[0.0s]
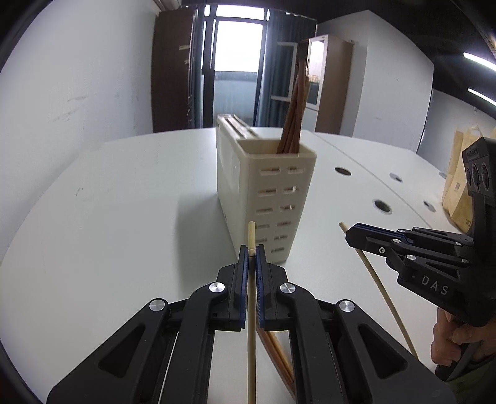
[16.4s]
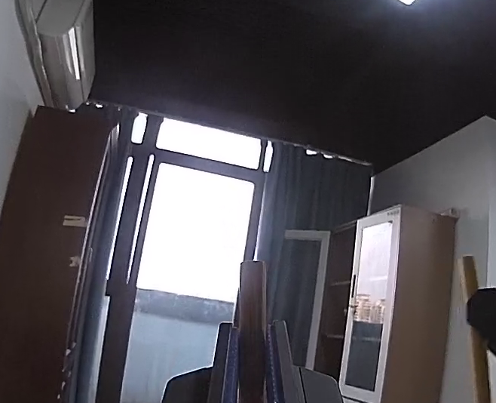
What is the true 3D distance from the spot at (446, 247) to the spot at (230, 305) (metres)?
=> 1.567
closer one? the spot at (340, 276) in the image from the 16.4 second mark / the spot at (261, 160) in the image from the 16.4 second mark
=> spot at (340, 276) in the image from the 16.4 second mark
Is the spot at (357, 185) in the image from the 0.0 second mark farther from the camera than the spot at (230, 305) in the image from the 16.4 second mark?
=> no
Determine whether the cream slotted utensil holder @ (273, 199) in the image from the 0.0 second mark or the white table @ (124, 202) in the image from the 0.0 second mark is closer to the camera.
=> cream slotted utensil holder
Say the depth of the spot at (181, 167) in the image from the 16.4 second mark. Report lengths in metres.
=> 3.350
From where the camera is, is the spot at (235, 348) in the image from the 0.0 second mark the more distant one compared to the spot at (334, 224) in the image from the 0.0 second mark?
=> no
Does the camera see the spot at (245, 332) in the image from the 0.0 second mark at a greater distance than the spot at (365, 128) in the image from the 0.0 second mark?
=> no
